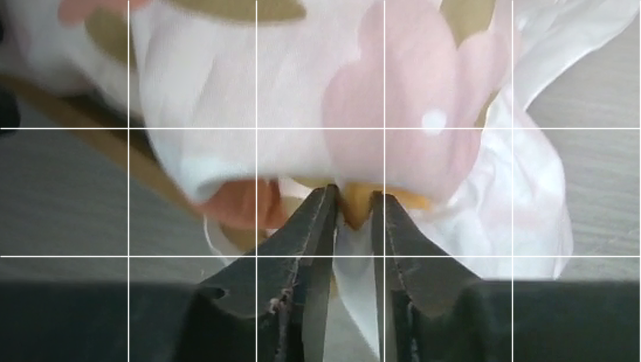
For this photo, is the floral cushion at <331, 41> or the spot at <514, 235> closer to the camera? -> floral cushion at <331, 41>
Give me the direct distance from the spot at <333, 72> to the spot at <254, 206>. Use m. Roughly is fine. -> 0.06
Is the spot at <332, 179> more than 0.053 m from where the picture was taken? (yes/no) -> Yes
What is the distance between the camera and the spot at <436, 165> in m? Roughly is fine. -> 0.14
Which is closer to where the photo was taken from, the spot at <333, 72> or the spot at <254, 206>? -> spot at <333, 72>
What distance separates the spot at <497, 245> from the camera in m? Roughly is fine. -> 0.17
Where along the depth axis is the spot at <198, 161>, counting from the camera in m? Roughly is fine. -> 0.13
